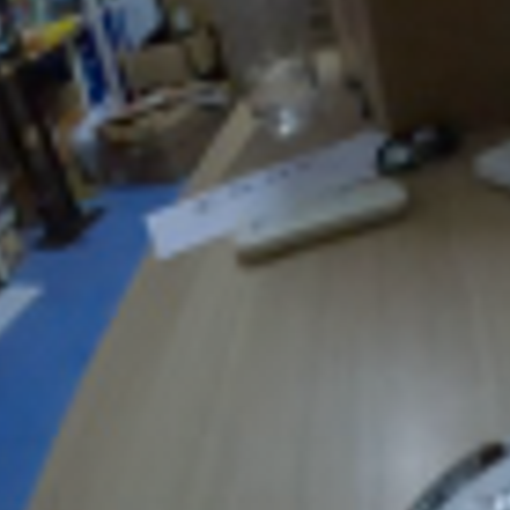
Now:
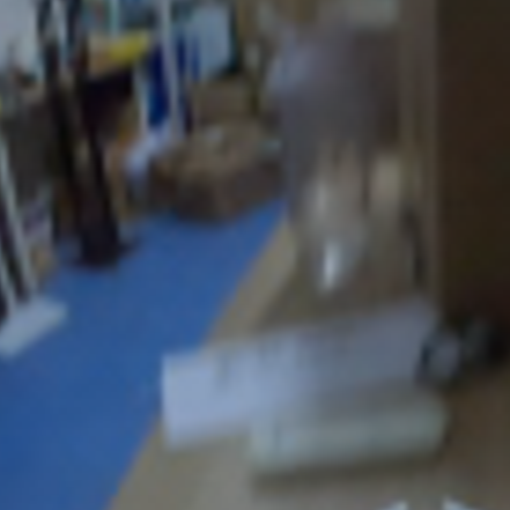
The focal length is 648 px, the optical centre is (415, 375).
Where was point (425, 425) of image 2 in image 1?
[388, 194]
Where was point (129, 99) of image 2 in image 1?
[67, 81]
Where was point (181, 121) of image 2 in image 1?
[121, 93]
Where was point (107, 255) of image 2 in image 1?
[71, 230]
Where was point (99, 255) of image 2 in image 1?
[64, 231]
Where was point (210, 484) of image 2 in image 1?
[203, 278]
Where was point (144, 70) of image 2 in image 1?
[77, 50]
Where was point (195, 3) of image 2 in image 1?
out of view
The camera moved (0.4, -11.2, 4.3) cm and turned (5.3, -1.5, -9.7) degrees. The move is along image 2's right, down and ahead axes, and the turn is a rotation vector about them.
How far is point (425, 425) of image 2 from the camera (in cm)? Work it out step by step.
Same point in image 1: (388, 194)
Lens distortion: too large to triangulate
Depth ≈ 39.3 cm
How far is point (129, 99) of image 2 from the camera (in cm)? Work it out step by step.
Same point in image 1: (67, 81)
Lens distortion: too large to triangulate
Depth ≈ 268.2 cm
